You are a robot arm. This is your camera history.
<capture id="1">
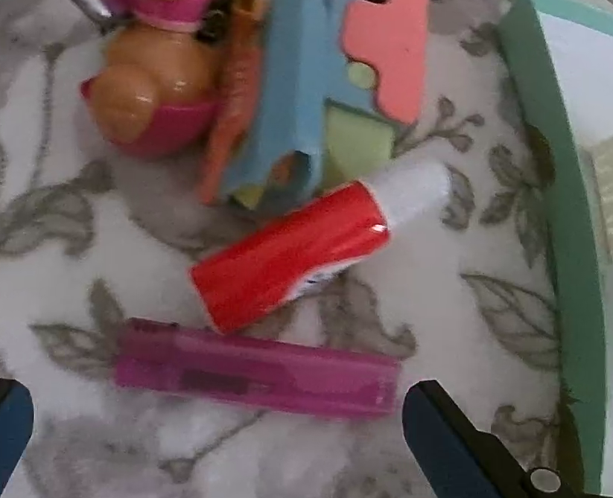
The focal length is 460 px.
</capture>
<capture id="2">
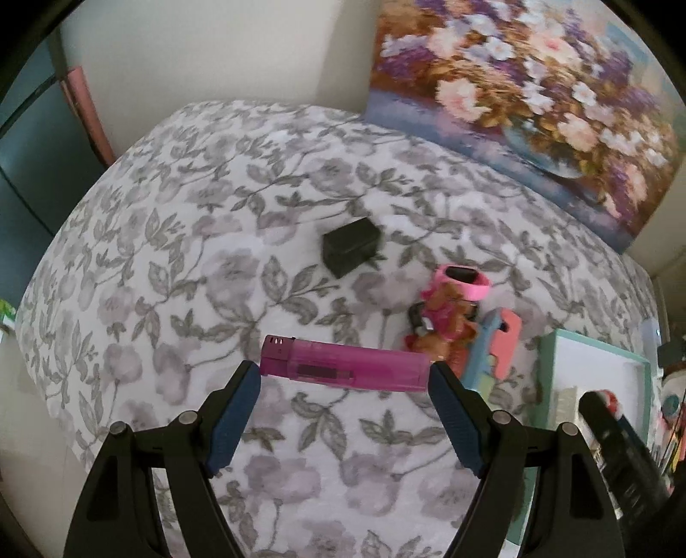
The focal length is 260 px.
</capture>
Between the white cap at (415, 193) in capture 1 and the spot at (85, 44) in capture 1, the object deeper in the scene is the spot at (85, 44) in capture 1.
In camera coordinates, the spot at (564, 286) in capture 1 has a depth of 0.15m.
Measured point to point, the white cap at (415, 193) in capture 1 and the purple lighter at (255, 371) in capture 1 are 0.06m apart.
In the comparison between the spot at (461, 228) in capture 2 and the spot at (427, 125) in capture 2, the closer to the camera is the spot at (461, 228) in capture 2.
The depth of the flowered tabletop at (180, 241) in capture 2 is 0.27m.
